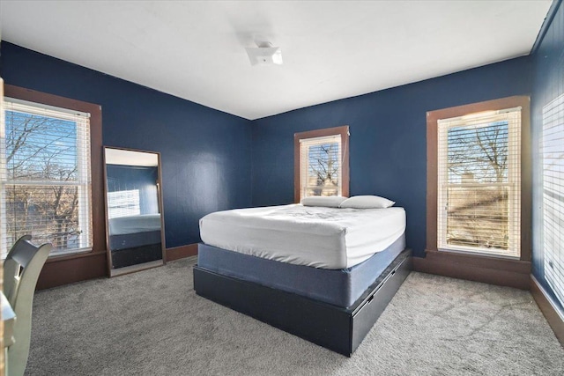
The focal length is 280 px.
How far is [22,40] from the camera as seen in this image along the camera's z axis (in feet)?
8.68

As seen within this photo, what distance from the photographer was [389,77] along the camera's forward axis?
345 centimetres

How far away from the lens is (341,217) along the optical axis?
2586 millimetres

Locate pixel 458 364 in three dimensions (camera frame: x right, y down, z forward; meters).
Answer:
(1.15, 1.15, 1.80)

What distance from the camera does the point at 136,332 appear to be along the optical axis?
2158mm

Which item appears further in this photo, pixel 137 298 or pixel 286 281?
pixel 137 298

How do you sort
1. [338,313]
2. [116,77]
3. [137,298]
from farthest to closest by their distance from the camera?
[116,77], [137,298], [338,313]

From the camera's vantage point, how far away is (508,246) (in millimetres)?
3033

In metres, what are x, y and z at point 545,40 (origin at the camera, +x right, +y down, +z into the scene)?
(2.32, -1.30, 2.44)

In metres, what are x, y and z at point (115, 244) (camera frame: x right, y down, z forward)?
(-2.06, 0.70, 3.42)

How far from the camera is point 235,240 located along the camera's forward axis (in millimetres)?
2475

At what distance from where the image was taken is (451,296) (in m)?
2.74

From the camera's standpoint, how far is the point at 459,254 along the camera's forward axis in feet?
10.7

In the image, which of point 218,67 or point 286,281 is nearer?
point 286,281

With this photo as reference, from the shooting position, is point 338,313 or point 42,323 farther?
point 42,323

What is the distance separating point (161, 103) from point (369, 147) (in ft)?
9.93

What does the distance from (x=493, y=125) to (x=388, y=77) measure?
130 cm

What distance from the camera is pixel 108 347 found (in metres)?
1.99

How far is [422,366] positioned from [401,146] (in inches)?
105

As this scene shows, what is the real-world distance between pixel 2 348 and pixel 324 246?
162 cm

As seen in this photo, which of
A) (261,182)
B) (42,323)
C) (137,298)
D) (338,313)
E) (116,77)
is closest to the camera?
(338,313)

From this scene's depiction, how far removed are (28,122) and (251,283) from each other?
2.82 metres

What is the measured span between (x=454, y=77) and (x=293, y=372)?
141 inches
